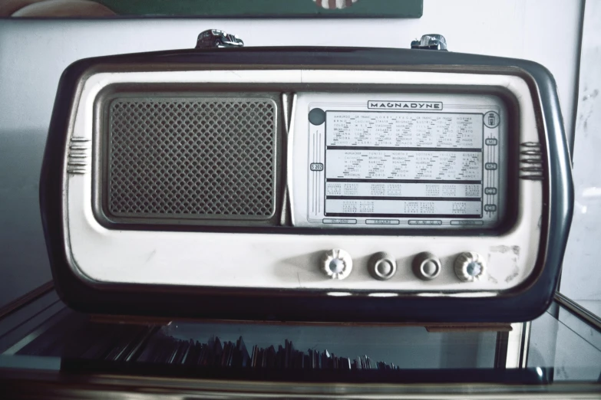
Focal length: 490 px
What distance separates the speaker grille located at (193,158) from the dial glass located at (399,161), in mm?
Estimated: 210 mm.
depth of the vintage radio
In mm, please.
About 503 mm.
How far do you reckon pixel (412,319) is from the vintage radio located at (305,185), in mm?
173 mm or so.
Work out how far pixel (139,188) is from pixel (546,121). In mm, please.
412 mm
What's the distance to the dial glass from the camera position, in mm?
Roughly 497 mm.
